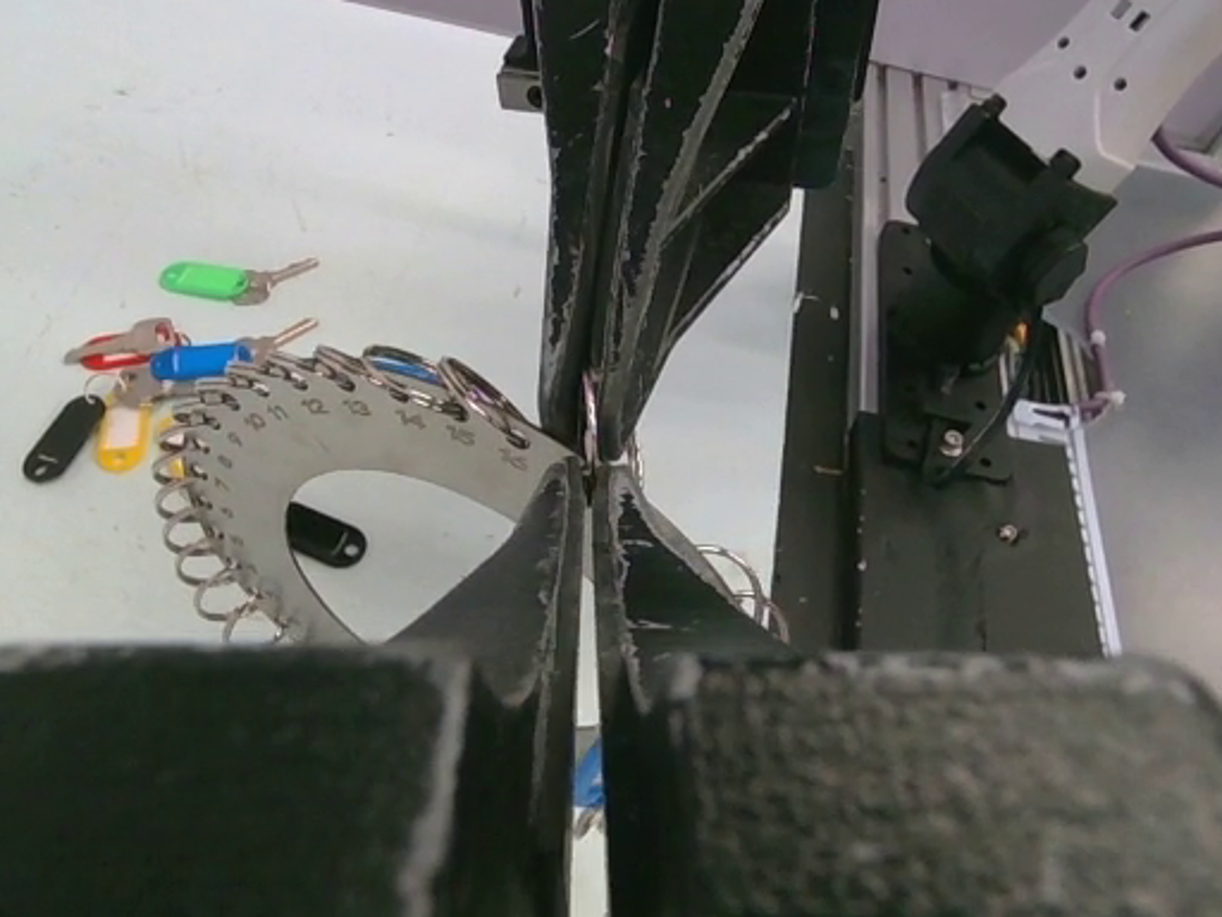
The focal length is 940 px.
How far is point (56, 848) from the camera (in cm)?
3.1
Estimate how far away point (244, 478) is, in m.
0.200
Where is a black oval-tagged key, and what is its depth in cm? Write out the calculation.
Location: (60, 442)
Opposite edges: (32, 482), (95, 398)
Span in pixels = sqrt((95 - 32)^2 + (482 - 398)^2) = 105 px
Real span ≈ 4.8 cm
Distance = focal length * real span / span in pixels = 940 * 4.8 / 105 = 43.0 cm
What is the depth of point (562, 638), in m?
0.082
